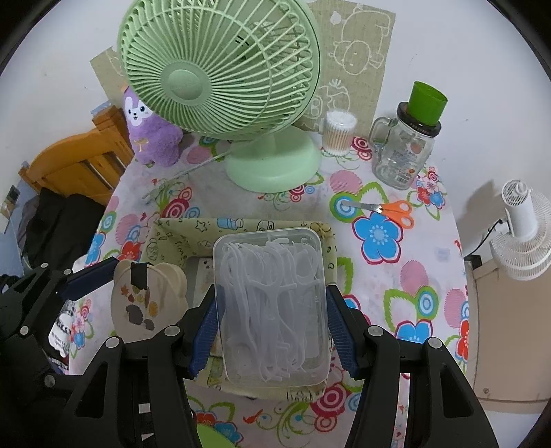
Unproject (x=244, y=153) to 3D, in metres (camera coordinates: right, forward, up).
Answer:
(-0.051, 0.344, 0.142)

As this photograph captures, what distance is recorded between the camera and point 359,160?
0.355 m

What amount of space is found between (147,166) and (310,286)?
1.509 feet

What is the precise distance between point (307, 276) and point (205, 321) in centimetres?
5.5

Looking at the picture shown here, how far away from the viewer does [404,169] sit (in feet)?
0.892

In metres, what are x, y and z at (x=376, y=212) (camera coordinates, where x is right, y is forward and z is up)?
(0.161, 0.304, 0.036)

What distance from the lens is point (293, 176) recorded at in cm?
33.0

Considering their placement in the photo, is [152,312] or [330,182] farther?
[330,182]

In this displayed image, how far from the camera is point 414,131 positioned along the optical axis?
21.6 cm

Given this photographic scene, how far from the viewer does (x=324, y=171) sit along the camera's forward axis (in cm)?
34.6

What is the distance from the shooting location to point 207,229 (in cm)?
20.7

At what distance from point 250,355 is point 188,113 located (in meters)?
0.210

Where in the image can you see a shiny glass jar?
(403,155)

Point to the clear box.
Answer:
[272, 307]

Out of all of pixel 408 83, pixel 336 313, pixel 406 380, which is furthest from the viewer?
pixel 408 83

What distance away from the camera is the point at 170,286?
12.4cm

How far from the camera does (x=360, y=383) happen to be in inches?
7.94

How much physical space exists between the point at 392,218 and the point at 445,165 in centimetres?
32.0

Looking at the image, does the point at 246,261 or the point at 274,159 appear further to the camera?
the point at 274,159

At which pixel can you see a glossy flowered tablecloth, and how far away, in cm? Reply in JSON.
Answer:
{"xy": [396, 276], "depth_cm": 25.8}
